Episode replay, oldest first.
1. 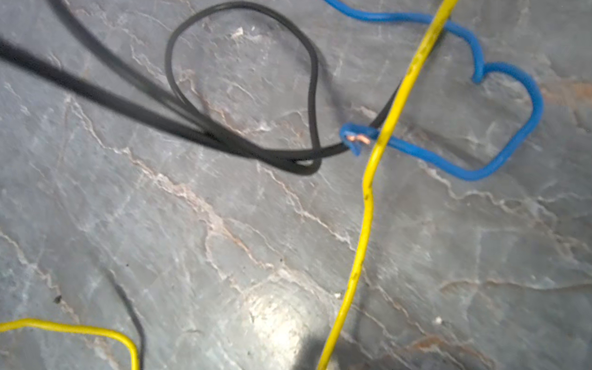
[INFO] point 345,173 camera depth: 11.5 centimeters
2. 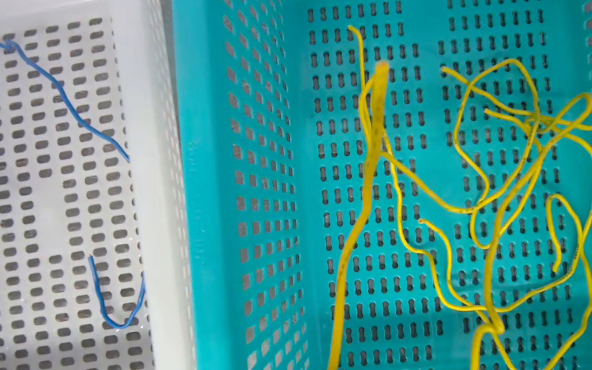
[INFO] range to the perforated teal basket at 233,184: 13.2 centimeters
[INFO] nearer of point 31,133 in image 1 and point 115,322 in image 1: point 115,322 in image 1
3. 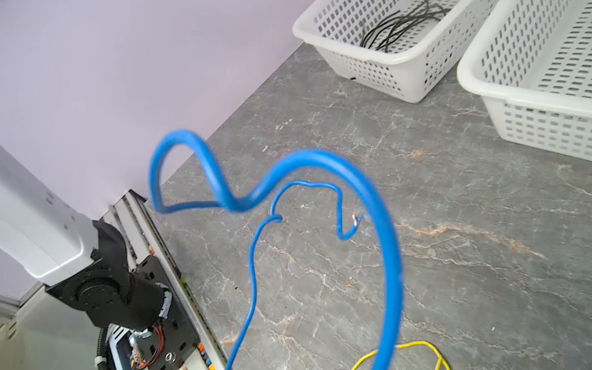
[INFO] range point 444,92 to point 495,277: 26.4 centimeters
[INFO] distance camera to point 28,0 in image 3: 52.5 centimeters
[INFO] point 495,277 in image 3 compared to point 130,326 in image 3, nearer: point 495,277 in image 3
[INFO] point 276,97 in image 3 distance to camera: 65.2 centimeters
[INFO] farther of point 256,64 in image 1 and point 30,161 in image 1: point 30,161 in image 1
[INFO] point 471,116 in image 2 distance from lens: 21.4 centimeters
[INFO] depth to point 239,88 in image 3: 75.6 centimeters
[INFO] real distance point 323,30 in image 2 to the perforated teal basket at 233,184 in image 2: 14.9 centimeters
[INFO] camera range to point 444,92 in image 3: 44.3 centimeters
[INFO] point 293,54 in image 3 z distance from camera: 71.9 centimeters
